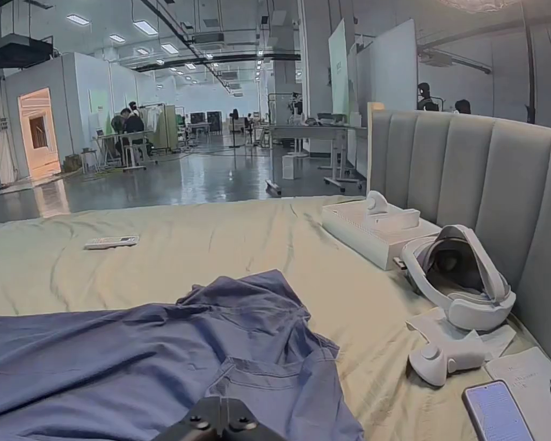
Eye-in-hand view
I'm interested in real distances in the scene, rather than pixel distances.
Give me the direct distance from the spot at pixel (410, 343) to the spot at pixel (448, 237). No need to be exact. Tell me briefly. I'd say 10 inches.
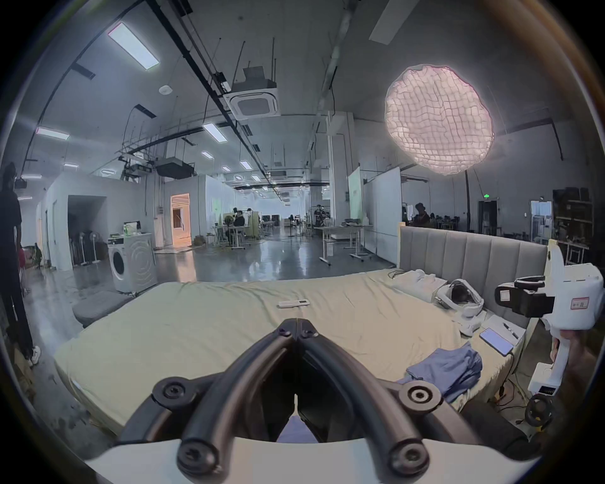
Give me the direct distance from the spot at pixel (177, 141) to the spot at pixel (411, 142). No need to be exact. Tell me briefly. I'd say 313 inches.
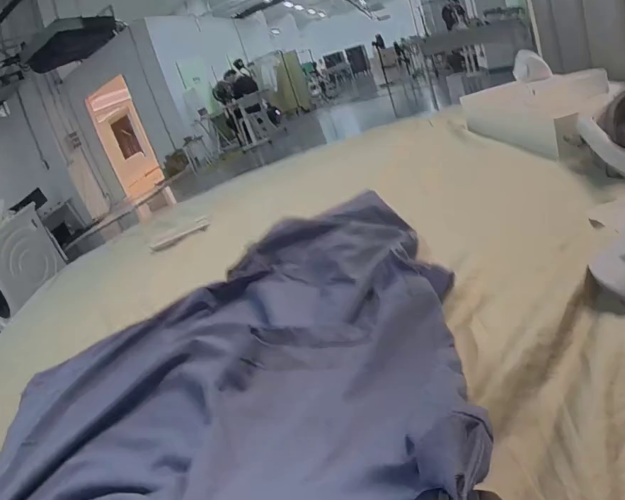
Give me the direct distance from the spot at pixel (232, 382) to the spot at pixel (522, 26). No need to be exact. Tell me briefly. I'd say 141 inches.
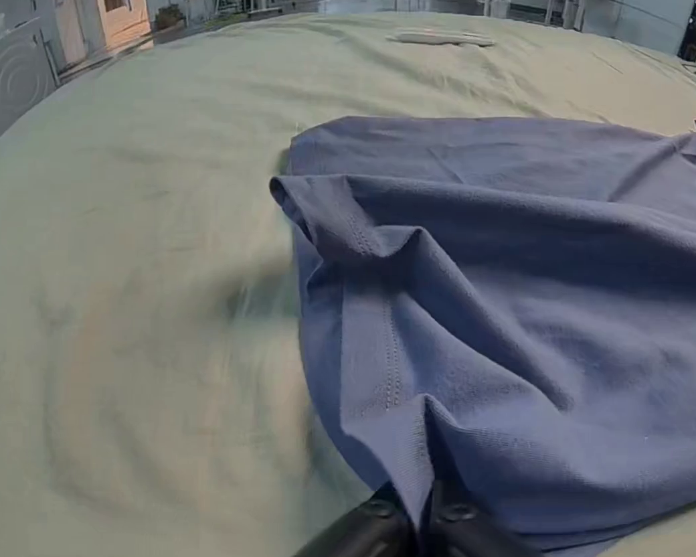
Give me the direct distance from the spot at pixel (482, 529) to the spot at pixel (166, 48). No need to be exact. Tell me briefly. I'd say 41 inches.
